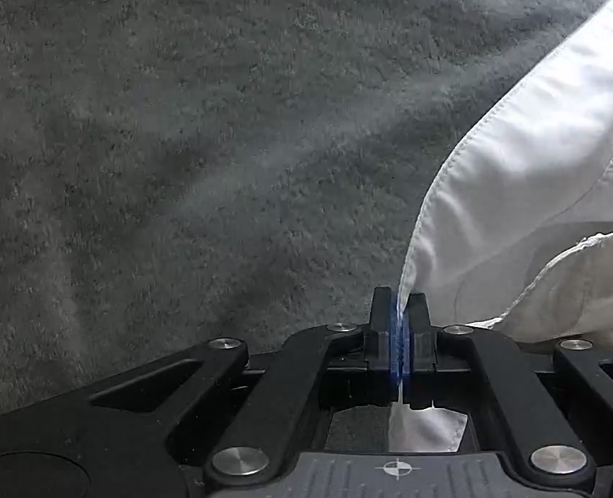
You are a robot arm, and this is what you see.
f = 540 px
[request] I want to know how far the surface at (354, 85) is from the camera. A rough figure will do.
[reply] about 19 cm
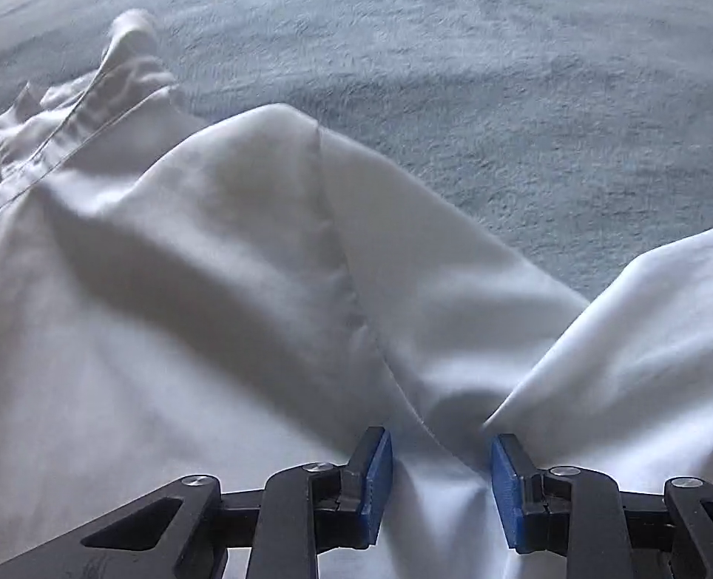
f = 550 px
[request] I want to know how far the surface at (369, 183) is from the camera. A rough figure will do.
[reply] about 18 cm
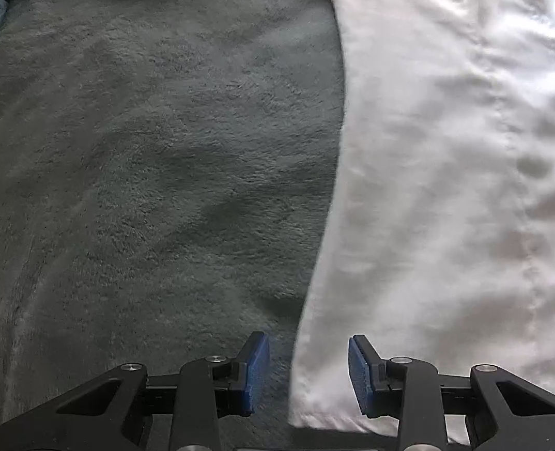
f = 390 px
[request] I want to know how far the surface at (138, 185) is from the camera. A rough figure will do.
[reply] about 23 cm
